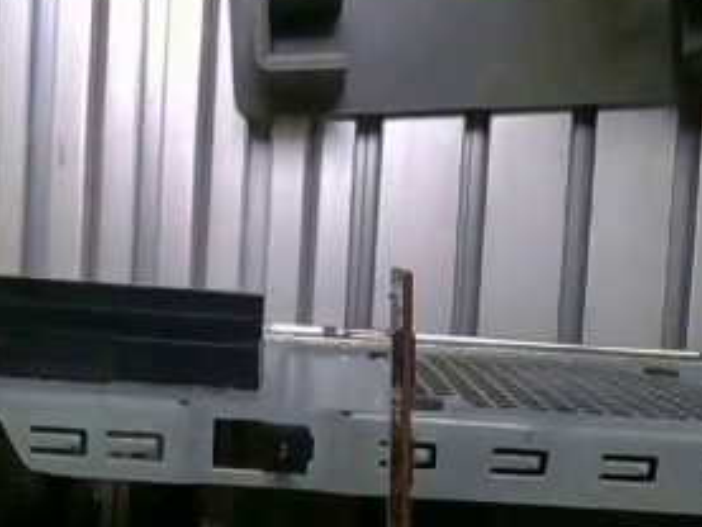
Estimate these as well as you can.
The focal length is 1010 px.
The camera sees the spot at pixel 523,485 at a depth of 198 millimeters.
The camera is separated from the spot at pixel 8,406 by 191 millimeters.
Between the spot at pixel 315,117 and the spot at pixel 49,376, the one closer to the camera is the spot at pixel 49,376.
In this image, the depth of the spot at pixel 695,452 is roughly 200 millimeters.
